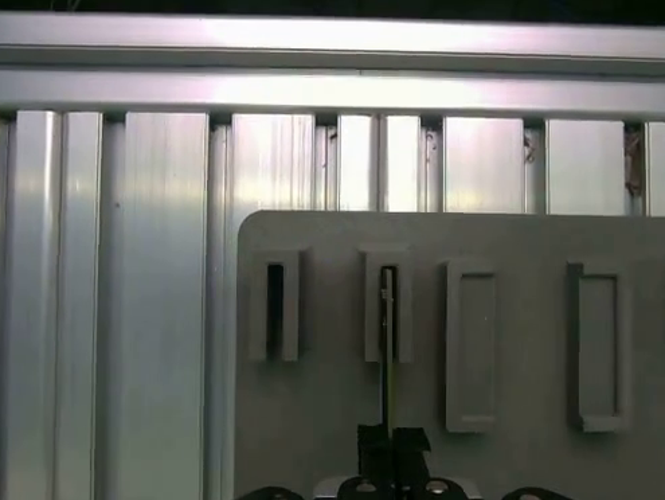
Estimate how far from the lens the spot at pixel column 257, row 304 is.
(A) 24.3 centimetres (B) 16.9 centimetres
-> (B) 16.9 centimetres
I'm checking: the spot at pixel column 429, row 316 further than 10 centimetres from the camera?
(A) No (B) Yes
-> (B) Yes
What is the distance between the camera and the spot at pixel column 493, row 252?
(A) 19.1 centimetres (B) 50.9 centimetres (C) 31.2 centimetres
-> (A) 19.1 centimetres
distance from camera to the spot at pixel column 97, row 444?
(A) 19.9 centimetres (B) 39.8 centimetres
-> (A) 19.9 centimetres
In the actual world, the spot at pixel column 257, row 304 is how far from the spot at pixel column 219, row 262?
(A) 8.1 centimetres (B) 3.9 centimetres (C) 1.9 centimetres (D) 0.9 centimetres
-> (B) 3.9 centimetres
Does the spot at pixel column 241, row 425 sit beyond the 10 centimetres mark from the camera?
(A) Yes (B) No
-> (A) Yes
